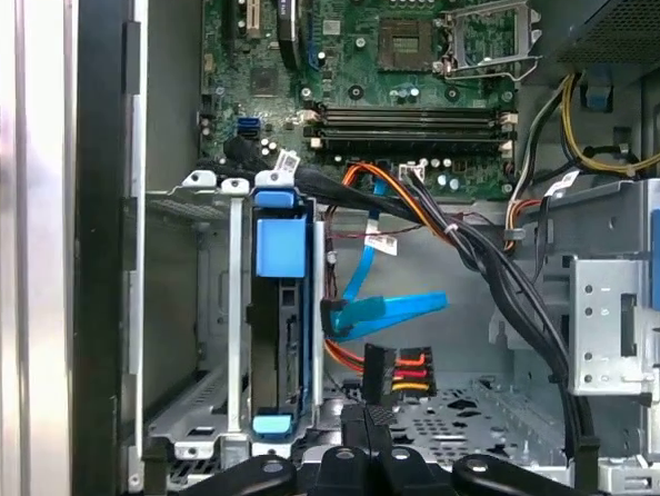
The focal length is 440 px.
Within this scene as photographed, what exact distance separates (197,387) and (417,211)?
0.591 feet

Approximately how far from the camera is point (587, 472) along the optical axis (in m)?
0.187

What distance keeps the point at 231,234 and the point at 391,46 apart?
22.4 centimetres

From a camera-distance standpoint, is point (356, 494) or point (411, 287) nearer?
point (356, 494)

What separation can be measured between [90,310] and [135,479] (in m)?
0.076

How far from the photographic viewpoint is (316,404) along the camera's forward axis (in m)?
0.210

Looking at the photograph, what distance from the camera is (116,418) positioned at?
7.19 inches

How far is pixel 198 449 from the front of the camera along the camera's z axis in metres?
0.198

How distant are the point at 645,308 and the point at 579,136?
0.672 feet

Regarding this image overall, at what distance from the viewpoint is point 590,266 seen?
0.194 m

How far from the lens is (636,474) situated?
18.8 centimetres

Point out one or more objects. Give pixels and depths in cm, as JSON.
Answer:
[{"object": "drive cage", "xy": [195, 316], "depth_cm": 34.2}, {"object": "disk", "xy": [280, 328], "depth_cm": 20.4}]

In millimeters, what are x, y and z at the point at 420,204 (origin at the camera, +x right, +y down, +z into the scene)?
(60, -29, 290)

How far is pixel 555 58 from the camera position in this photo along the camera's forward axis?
0.308 meters

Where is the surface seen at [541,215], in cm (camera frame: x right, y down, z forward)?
(13.4, -2.1, 27.5)

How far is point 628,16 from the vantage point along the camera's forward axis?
0.253 metres

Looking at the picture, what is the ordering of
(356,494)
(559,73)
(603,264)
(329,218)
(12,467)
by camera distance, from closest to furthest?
(356,494)
(603,264)
(329,218)
(559,73)
(12,467)

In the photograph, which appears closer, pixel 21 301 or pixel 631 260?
pixel 631 260
